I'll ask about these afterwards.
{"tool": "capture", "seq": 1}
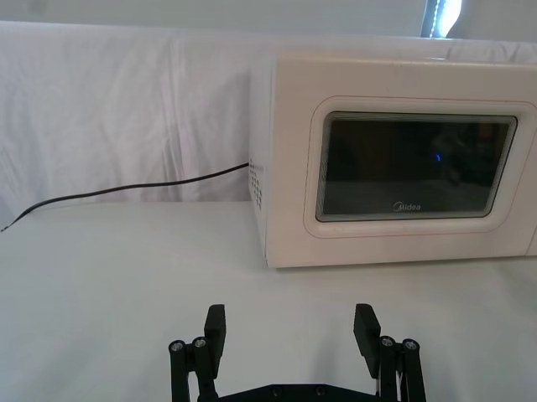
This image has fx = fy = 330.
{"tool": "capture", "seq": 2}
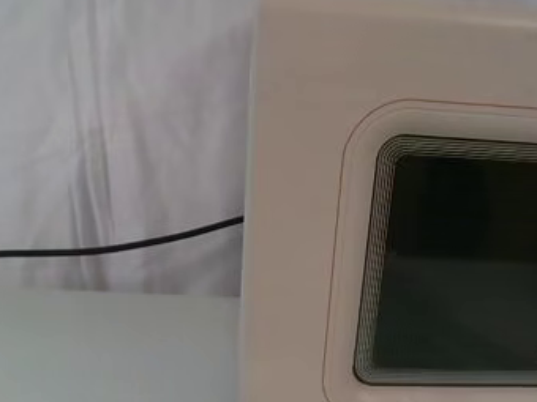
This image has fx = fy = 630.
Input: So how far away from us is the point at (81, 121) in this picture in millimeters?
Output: In this image, the depth of the point at (81, 121) is roughly 589 mm.
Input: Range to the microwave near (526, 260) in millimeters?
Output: Along the camera's viewing axis, the microwave near (526, 260) is 285 mm out.
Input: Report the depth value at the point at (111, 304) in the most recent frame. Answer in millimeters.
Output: Looking through the camera, the point at (111, 304) in the most recent frame is about 547 mm away.
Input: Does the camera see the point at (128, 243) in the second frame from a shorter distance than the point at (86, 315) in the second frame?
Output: No
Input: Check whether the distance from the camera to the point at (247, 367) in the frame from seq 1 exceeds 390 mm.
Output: No
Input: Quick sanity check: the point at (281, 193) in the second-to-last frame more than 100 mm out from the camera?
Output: Yes
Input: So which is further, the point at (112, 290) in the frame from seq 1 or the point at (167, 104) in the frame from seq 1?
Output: Depth comparison of the point at (112, 290) in the frame from seq 1 and the point at (167, 104) in the frame from seq 1: the farther is the point at (167, 104) in the frame from seq 1.
